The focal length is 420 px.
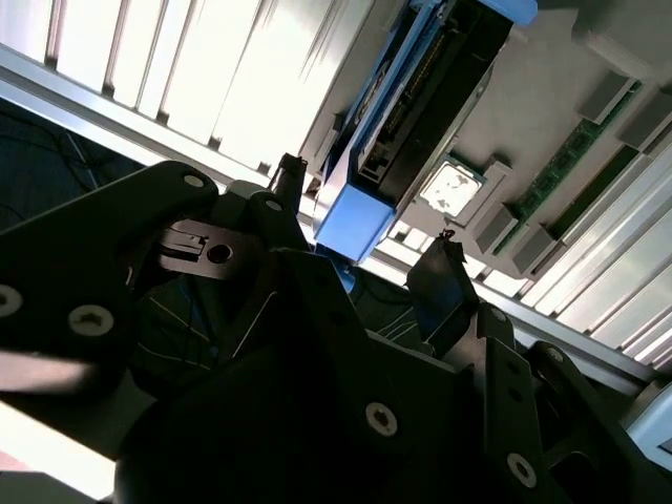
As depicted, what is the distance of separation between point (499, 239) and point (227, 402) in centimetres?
27.1

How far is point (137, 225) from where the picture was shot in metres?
0.080

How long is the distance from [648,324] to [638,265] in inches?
2.70

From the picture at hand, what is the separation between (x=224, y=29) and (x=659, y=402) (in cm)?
46.7

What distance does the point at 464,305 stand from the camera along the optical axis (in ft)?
0.408

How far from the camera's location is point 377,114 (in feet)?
0.506

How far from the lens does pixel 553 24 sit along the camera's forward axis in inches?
9.77

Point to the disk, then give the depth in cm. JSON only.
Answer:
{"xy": [420, 96], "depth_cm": 13.4}

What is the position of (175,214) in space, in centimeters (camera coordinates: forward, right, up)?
(9.0, -3.4, 0.8)

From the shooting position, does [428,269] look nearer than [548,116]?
Yes

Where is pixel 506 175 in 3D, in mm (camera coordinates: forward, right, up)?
(287, 119, 51)

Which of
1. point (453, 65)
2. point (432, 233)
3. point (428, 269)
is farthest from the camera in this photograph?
point (432, 233)

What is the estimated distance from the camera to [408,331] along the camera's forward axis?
1.438 metres

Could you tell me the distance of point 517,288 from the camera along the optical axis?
13.84 inches

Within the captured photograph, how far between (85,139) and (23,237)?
1.299 metres

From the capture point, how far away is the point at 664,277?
0.340m

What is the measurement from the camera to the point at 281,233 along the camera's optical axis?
0.104 meters

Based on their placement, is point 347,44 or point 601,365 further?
point 601,365
